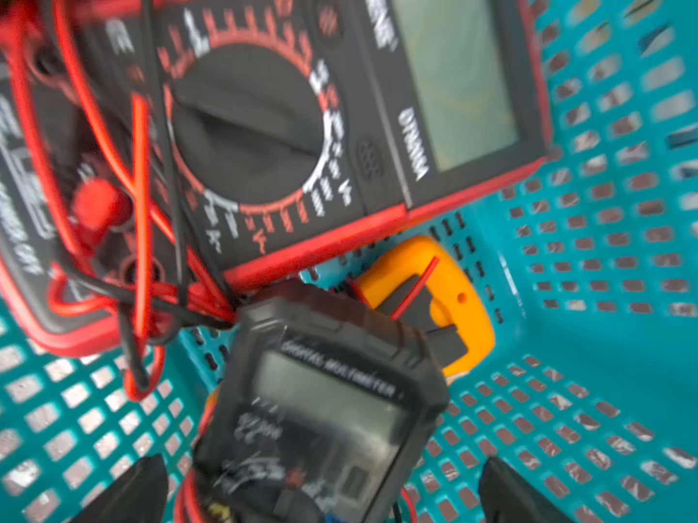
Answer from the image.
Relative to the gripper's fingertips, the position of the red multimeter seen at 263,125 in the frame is higher.
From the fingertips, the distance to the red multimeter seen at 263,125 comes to 0.095 m.
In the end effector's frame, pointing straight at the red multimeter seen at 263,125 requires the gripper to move up.
